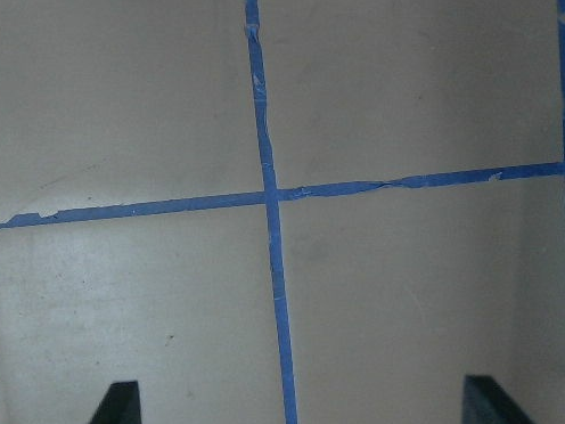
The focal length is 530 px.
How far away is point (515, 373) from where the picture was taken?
1.478 ft

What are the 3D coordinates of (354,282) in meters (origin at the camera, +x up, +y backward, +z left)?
(-0.057, -0.437, -0.059)

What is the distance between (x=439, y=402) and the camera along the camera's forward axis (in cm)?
45.4

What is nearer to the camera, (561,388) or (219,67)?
(219,67)

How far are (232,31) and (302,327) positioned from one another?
24.6cm

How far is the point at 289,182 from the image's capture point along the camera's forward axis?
0.423 metres

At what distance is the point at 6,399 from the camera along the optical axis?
448 millimetres

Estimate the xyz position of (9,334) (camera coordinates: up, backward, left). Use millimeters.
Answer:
(-104, -439, 230)

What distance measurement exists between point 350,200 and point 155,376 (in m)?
0.221

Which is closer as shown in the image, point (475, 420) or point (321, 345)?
point (475, 420)

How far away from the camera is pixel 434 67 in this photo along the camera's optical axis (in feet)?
1.348

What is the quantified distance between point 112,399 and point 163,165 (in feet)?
0.997

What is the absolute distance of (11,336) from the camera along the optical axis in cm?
44.0

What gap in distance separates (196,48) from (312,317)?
23.7 cm

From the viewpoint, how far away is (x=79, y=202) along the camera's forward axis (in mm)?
423

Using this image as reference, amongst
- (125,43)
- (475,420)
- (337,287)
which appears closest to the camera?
(475,420)

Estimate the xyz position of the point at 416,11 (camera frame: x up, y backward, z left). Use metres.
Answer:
(0.154, -0.404, -0.103)

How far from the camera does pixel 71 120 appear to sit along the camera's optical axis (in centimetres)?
41.3

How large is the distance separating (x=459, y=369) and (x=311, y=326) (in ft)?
0.424

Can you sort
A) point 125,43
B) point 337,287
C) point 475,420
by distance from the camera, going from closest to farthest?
1. point 475,420
2. point 125,43
3. point 337,287

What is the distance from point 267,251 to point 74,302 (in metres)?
0.167

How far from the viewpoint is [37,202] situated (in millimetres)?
422
